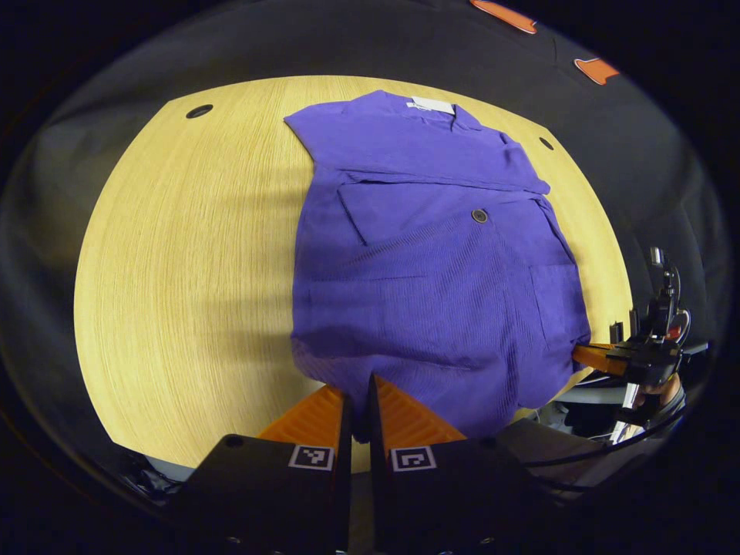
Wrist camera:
What depth would a depth sensor at the camera report for the wooden table at 175,270? Give it in cm. No need to be exact.
~21 cm.
Give the range difference of point 375,318 relative to point 426,445. Give it in cm. No need to be exact.
~17 cm.
point 474,273 further than 20 cm from cam
Yes.
Between the wooden table at 175,270 and point 377,222, what's the distance? Give it in cm. No need to be exact.
~24 cm.
Which is nearer to the camera, would you say: point 415,324 or point 427,190?
Point 415,324.
